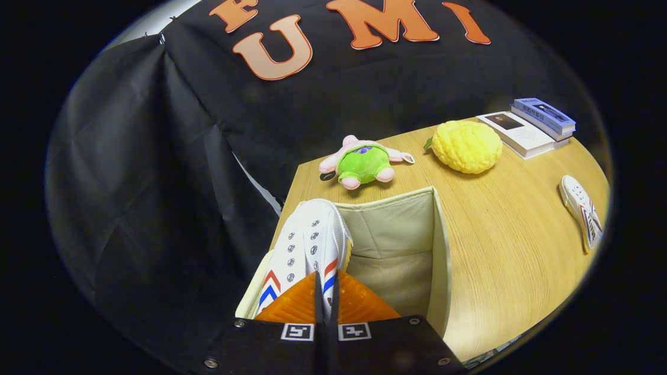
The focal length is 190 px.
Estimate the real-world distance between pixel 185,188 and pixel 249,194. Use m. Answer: 0.322
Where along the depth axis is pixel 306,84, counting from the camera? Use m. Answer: 0.624
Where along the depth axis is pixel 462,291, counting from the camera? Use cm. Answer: 21.3
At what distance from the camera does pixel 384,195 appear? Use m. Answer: 0.453
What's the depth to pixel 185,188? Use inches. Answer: 24.3
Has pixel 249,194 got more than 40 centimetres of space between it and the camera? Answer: yep
